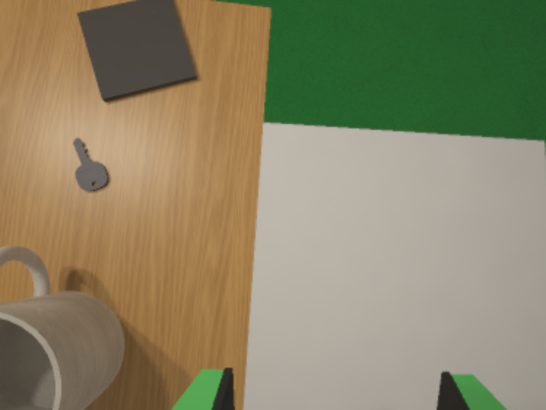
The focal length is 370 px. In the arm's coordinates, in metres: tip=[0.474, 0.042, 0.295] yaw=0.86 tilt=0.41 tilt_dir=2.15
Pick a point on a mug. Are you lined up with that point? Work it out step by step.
Mug: pixel (13, 372)
Spot straight below the gripper: (286, 299)
Offset right in the picture ≈ -0.208 m
Offset up in the picture ≈ -0.055 m
Picture right, in the arm's axes = (cos(yaw), sin(yaw)) = (cos(0.86), sin(0.86)) = (0.652, 0.758)
Picture up, in the arm's axes = (-sin(yaw), cos(yaw)) = (-0.758, 0.652)
Move = offset right · picture right + offset up · picture up = -0.208 · (0.652, 0.758) + (-0.055) · (-0.758, 0.652) = (-0.094, -0.194) m
Goal = tip + move = (0.474, 0.042) + (-0.094, -0.194) = (0.380, -0.152) m
Distance to move = √((-0.094)² + (-0.194)²) = 0.216 m
Lined up (within 0.02 m)? 0.216 ≥ 0.02, so no
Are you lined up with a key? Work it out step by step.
Key: pixel (89, 169)
Spot straight below the gripper: (286, 299)
Offset right in the picture ≈ -0.167 m
Offset up in the picture ≈ 0.105 m
Picture right, in the arm's axes = (cos(yaw), sin(yaw)) = (cos(0.86), sin(0.86)) = (0.652, 0.758)
Picture up, in the arm's axes = (-sin(yaw), cos(yaw)) = (-0.758, 0.652)
Move = offset right · picture right + offset up · picture up = -0.167 · (0.652, 0.758) + 0.105 · (-0.758, 0.652) = (-0.188, -0.058) m
Goal = tip + move = (0.474, 0.042) + (-0.188, -0.058) = (0.286, -0.016) m
Distance to move = √((-0.188)² + (-0.058)²) = 0.197 m
Lined up (within 0.02 m)? 0.197 ≥ 0.02, so no
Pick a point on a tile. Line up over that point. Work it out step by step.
Tile: pixel (136, 47)
Spot straight below the gripper: (286, 299)
Offset right in the picture ≈ -0.138 m
Offset up in the picture ≈ 0.215 m
Picture right, in the arm's axes = (cos(yaw), sin(yaw)) = (cos(0.86), sin(0.86)) = (0.652, 0.758)
Picture up, in the arm's axes = (-sin(yaw), cos(yaw)) = (-0.758, 0.652)
Move = offset right · picture right + offset up · picture up = -0.138 · (0.652, 0.758) + 0.215 · (-0.758, 0.652) = (-0.253, 0.036) m
Goal = tip + move = (0.474, 0.042) + (-0.253, 0.036) = (0.221, 0.078) m
Distance to move = √((-0.253)² + 0.036²) = 0.256 m
Lined up before moving (within 0.02 m)? 0.256 ≥ 0.02, so no
